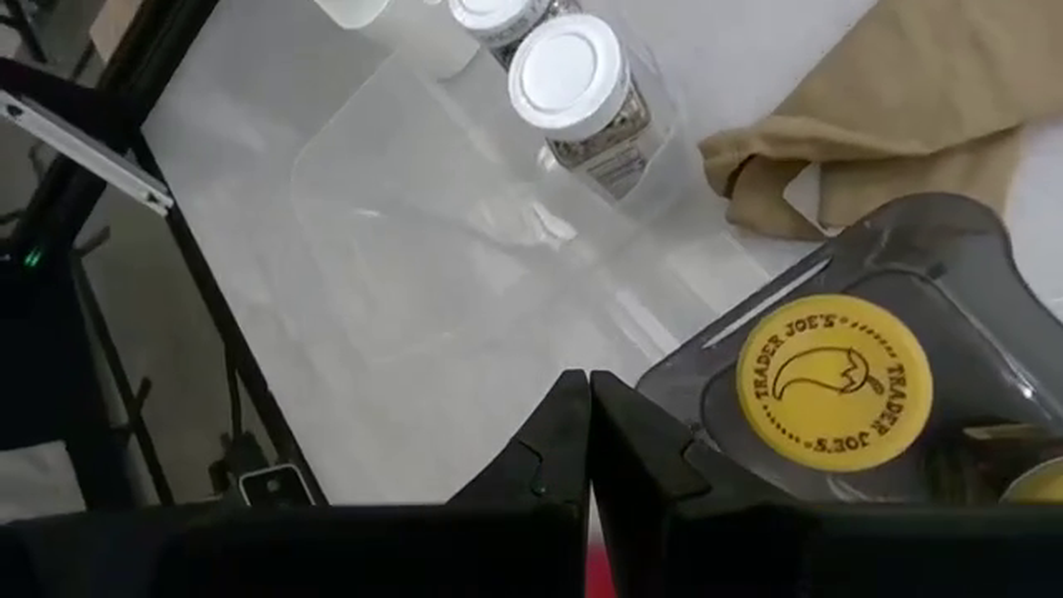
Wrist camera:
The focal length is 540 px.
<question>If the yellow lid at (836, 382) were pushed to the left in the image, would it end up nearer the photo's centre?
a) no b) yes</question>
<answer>b) yes</answer>
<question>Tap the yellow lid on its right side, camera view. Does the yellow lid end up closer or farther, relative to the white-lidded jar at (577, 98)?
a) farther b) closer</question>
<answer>b) closer</answer>
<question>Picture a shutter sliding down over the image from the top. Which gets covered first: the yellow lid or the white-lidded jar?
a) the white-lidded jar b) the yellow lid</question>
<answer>a) the white-lidded jar</answer>
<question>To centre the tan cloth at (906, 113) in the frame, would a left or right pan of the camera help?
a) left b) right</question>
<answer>b) right</answer>
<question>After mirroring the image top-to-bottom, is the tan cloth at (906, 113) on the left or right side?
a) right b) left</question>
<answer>a) right</answer>
